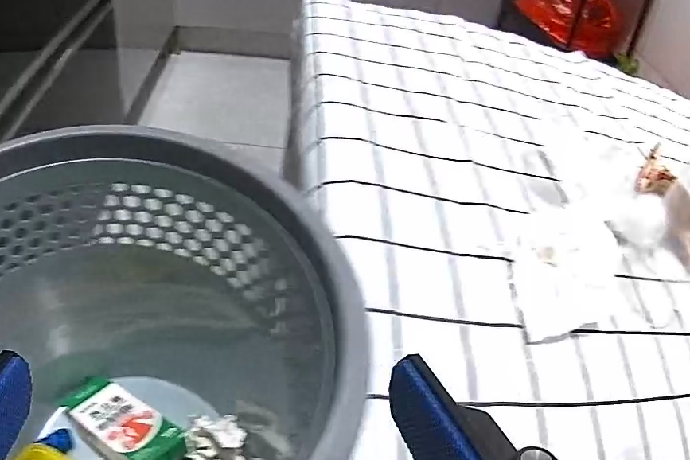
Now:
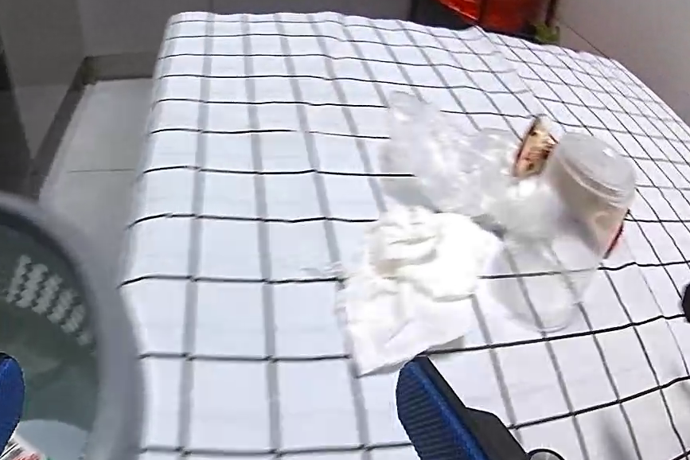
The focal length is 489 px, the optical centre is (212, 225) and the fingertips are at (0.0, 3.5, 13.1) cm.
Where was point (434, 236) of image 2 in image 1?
[580, 233]
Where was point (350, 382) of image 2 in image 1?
[523, 348]
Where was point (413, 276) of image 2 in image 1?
[566, 264]
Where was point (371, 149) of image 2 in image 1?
[512, 149]
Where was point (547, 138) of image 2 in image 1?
[662, 163]
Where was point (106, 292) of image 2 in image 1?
[328, 242]
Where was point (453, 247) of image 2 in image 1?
[594, 244]
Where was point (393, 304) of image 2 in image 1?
[553, 285]
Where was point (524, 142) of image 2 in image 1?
[645, 164]
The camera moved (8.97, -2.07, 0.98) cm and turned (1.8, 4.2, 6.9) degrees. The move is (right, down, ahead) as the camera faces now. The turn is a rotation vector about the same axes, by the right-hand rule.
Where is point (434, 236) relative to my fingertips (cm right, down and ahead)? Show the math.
In image 1: (580, 233)
Lens distortion: too large to triangulate
Estimated depth ≈ 25.1 cm
Right of the camera ≈ 12.3 cm
Down from the camera ≈ 0.6 cm
From the fingertips = (right, down, depth) - fingertips = (12.3, 0.6, 25.1) - (0.0, 3.5, 13.1) = (12.3, -2.9, 12.0) cm
Is that point where the fingertips would close? no
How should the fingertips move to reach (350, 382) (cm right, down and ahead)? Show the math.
In image 1: (523, 348)
Lens distortion: too large to triangulate
Estimated depth ≈ 21.2 cm
Right of the camera ≈ 6.4 cm
Down from the camera ≈ 7.3 cm
From the fingertips = (right, down, depth) - fingertips = (6.4, 7.3, 21.2) - (0.0, 3.5, 13.1) = (6.4, 3.8, 8.1) cm
Is that point where the fingertips would close? no
